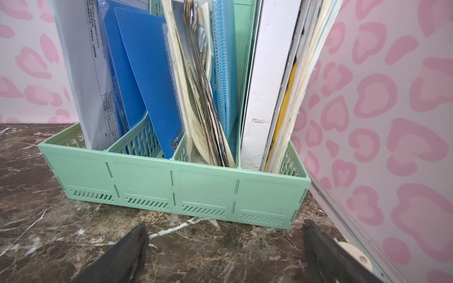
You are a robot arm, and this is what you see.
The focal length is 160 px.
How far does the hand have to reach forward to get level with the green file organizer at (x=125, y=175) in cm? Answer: 9.8 cm.
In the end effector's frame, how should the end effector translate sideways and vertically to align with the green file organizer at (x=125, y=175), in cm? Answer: 12.7 cm to the left, 3.7 cm down.
